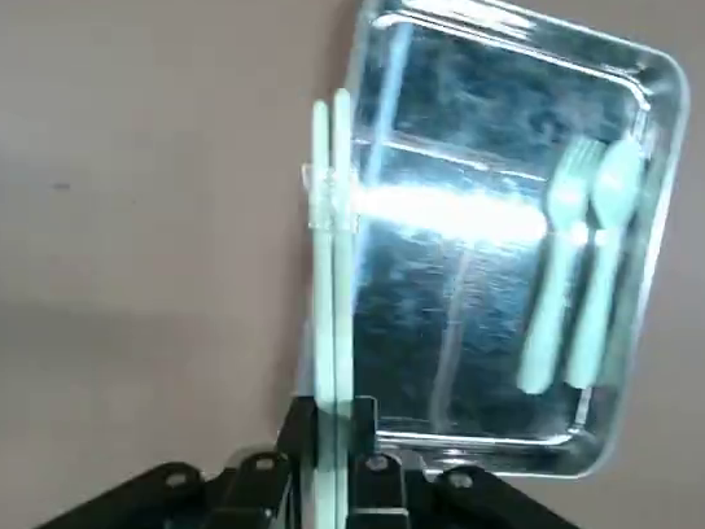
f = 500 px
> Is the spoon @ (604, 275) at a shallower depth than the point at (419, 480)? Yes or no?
No.
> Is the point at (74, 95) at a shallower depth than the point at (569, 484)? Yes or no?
Yes.
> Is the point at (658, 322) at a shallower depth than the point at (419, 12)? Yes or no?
No.
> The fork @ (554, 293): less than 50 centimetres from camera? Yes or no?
Yes.
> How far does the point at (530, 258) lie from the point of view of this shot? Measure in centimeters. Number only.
30.8
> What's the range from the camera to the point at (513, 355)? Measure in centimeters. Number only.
31.2
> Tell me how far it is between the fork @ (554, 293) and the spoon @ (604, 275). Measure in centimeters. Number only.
3.6
